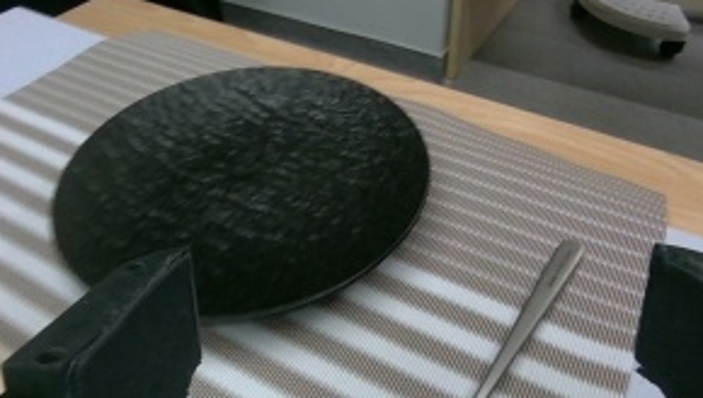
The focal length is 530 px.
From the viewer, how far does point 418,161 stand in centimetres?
29.8

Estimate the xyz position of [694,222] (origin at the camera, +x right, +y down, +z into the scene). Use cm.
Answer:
(20.8, 1.4, 31.0)

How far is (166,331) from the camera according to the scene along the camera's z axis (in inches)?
3.29

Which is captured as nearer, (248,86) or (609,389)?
(609,389)

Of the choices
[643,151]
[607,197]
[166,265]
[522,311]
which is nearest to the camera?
[166,265]

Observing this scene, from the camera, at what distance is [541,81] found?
1.489 m

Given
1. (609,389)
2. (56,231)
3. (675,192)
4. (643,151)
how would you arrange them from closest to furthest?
(609,389) < (56,231) < (675,192) < (643,151)

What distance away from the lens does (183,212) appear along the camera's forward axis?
29.9 cm

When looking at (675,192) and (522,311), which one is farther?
(675,192)

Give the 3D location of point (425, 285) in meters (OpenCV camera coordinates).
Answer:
(0.038, 0.044, 0.265)

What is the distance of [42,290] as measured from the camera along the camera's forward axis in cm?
27.3

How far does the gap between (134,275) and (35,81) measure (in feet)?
1.346

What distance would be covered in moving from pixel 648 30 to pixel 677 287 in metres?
1.743

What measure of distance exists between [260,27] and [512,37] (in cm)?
78.1

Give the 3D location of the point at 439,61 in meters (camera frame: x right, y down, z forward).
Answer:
(0.250, -0.382, 1.498)

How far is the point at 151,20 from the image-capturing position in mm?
532

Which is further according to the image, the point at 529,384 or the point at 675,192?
the point at 675,192

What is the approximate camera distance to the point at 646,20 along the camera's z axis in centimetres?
153.3

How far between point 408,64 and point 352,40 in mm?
192

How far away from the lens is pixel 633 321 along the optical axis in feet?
0.798

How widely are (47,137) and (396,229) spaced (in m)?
0.259

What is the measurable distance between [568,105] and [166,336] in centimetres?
147.7

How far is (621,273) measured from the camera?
26.5 centimetres
